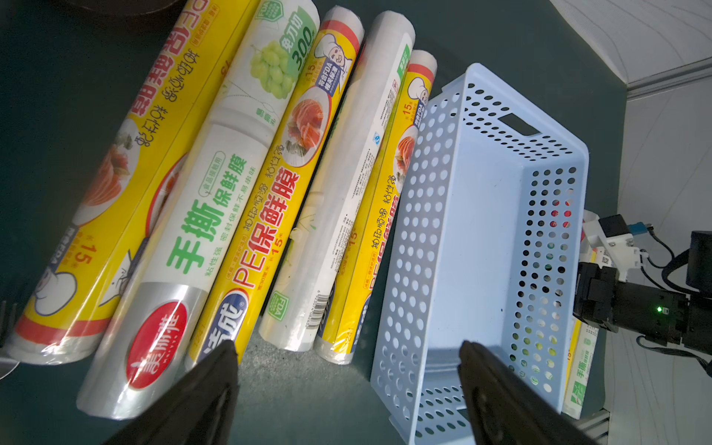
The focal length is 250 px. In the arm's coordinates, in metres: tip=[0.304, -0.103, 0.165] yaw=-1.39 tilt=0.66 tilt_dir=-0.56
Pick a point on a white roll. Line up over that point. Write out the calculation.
White roll: at (322, 230)
Spot straight below the gripper: (281, 282)
Gap right in the image ≈ 0.032 m
Gap up in the image ≈ 0.039 m
Image right, in the arm's axes = (cos(yaw), sin(yaw)) = (cos(-1.39), sin(-1.39)) = (0.180, -0.984)
Image up, in the arm's axes = (-sin(yaw), cos(yaw)) = (0.984, 0.180)
Move = gap right * image right + gap up * image up = 0.032 * (0.180, -0.984) + 0.039 * (0.984, 0.180) = (0.044, -0.024) m
Target = tip + move = (0.304, -0.103) + (0.044, -0.024) = (0.348, -0.127) m
Distance to move = sqrt(0.044^2 + (-0.024)^2) = 0.050 m
Already lined up (within 0.02 m)? 0.050 >= 0.02, so no
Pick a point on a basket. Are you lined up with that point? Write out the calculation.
Basket: at (480, 283)
Spot straight below the gripper: (281, 282)
Gap right in the image ≈ 0.291 m
Gap up in the image ≈ -0.043 m
Image right, in the arm's axes = (cos(yaw), sin(yaw)) = (cos(-1.39), sin(-1.39)) = (0.180, -0.984)
Image up, in the arm's axes = (-sin(yaw), cos(yaw)) = (0.984, 0.180)
Move = gap right * image right + gap up * image up = 0.291 * (0.180, -0.984) + (-0.043) * (0.984, 0.180) = (0.010, -0.294) m
Target = tip + move = (0.304, -0.103) + (0.010, -0.294) = (0.314, -0.397) m
Distance to move = sqrt(0.010^2 + (-0.294)^2) = 0.294 m
Lined up (within 0.02 m)? 0.294 >= 0.02, so no
